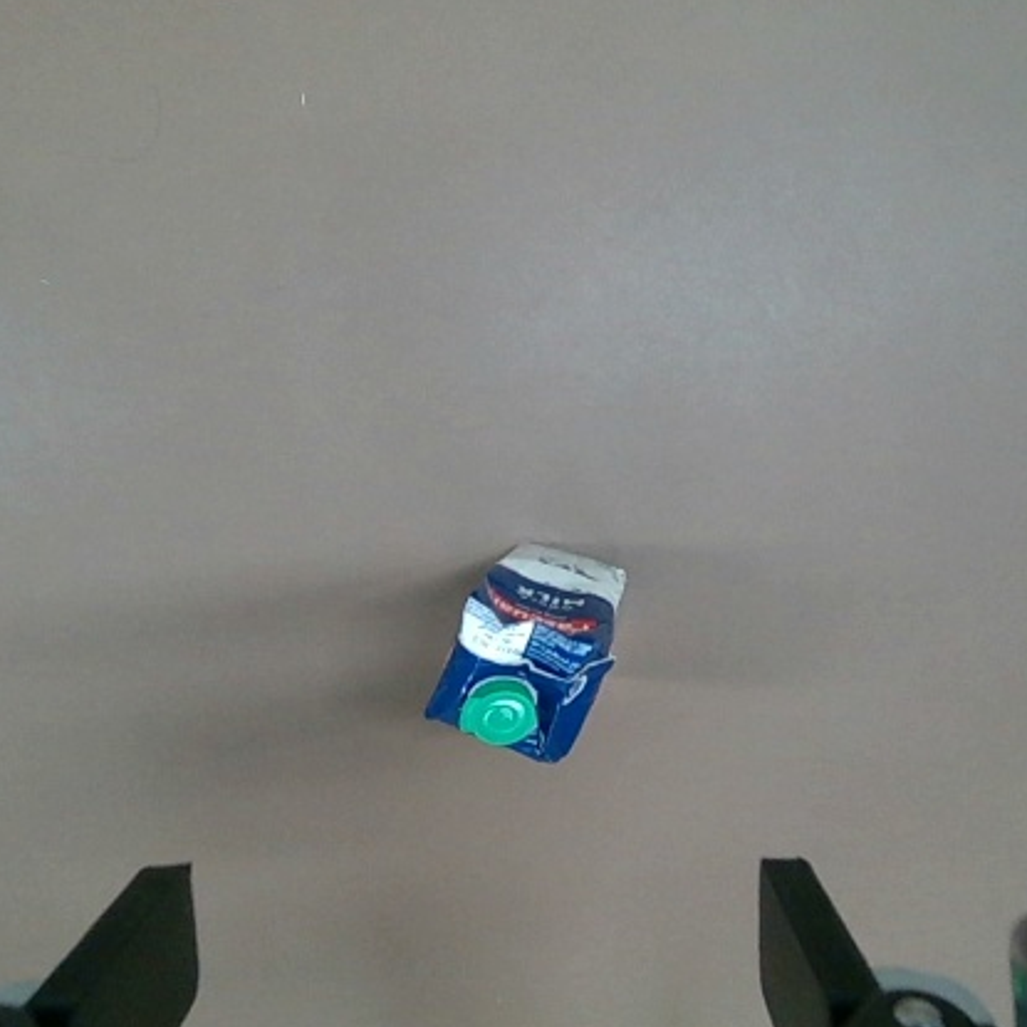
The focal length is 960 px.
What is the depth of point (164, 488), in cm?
63.1
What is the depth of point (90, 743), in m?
0.657
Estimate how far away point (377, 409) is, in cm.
62.0
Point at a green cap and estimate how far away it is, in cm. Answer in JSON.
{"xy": [498, 711], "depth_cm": 43.3}
